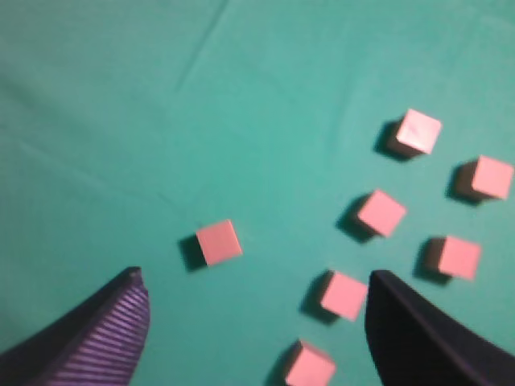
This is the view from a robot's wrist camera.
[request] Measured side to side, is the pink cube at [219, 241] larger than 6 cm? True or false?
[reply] false
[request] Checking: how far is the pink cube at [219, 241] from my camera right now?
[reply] 32.1 cm
